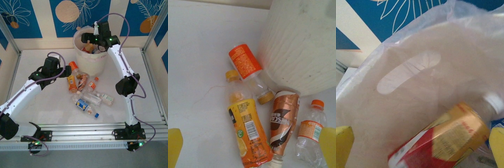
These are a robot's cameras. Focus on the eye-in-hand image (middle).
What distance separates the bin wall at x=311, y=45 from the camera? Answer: 19.6 cm
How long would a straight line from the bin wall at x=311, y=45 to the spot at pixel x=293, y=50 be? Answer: 3.6 cm
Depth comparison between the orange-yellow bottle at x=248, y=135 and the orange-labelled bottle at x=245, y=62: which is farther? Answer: The orange-labelled bottle
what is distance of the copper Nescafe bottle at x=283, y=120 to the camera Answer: 29.1 cm
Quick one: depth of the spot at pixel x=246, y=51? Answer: 32.4 cm
